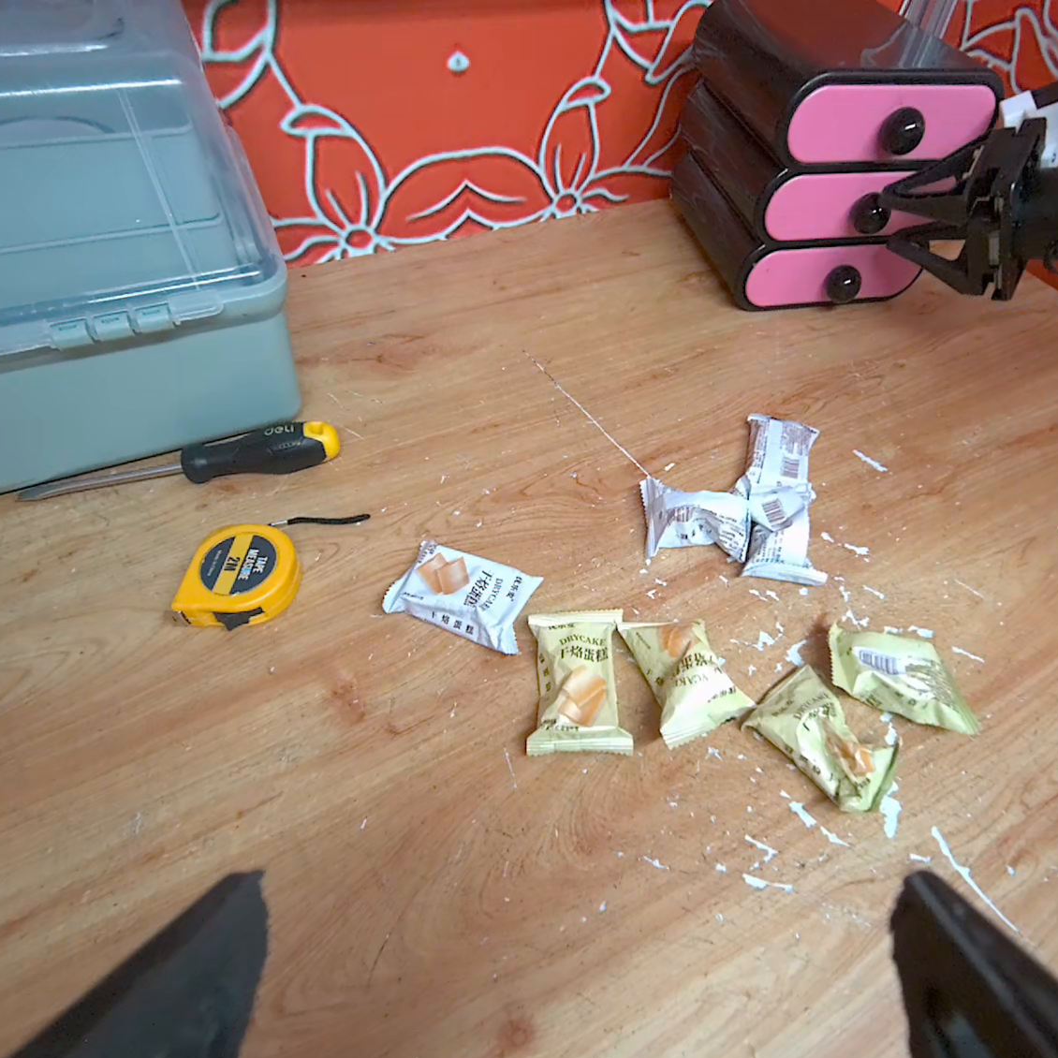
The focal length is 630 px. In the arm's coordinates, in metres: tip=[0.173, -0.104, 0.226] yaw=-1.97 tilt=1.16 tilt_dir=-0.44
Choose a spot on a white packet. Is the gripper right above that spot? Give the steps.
White packet: at (459, 591)
Going straight down, the gripper lands at: (530, 1027)
Gap right in the image ≈ -0.049 m
Gap up in the image ≈ 0.193 m
Image right, in the arm's axes = (cos(yaw), sin(yaw)) = (cos(-1.97), sin(-1.97)) = (-0.389, -0.921)
Image up, in the arm's axes = (-sin(yaw), cos(yaw)) = (0.921, -0.389)
Move = gap right × image right + gap up × image up = -0.049 × (-0.389, -0.921) + 0.193 × (0.921, -0.389) = (0.197, -0.030) m
Target = tip + move = (0.173, -0.104) + (0.197, -0.030) = (0.370, -0.134) m
Distance to move = √(0.197² + (-0.030)²) = 0.199 m
Lined up (within 0.02 m)? 0.199 ≥ 0.02, so no
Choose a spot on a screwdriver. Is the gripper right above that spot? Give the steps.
Screwdriver: at (277, 450)
Going straight down, the gripper lands at: (530, 1027)
Gap right in the image ≈ -0.178 m
Gap up in the image ≈ 0.290 m
Image right, in the arm's axes = (cos(yaw), sin(yaw)) = (cos(-1.97), sin(-1.97)) = (-0.389, -0.921)
Image up, in the arm's axes = (-sin(yaw), cos(yaw)) = (0.921, -0.389)
Move = gap right × image right + gap up × image up = -0.178 × (-0.389, -0.921) + 0.290 × (0.921, -0.389) = (0.336, 0.051) m
Target = tip + move = (0.173, -0.104) + (0.336, 0.051) = (0.509, -0.053) m
Distance to move = √(0.336² + 0.051²) = 0.340 m
Lined up (within 0.02 m)? 0.340 ≥ 0.02, so no
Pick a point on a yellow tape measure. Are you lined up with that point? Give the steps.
Yellow tape measure: at (240, 587)
Going straight down, the gripper lands at: (530, 1027)
Gap right in the image ≈ -0.170 m
Gap up in the image ≈ 0.187 m
Image right, in the arm's axes = (cos(yaw), sin(yaw)) = (cos(-1.97), sin(-1.97)) = (-0.389, -0.921)
Image up, in the arm's axes = (-sin(yaw), cos(yaw)) = (0.921, -0.389)
Move = gap right × image right + gap up × image up = -0.170 × (-0.389, -0.921) + 0.187 × (0.921, -0.389) = (0.238, 0.084) m
Target = tip + move = (0.173, -0.104) + (0.238, 0.084) = (0.411, -0.020) m
Distance to move = √(0.238² + 0.084²) = 0.252 m
Lined up (within 0.02 m)? 0.252 ≥ 0.02, so no
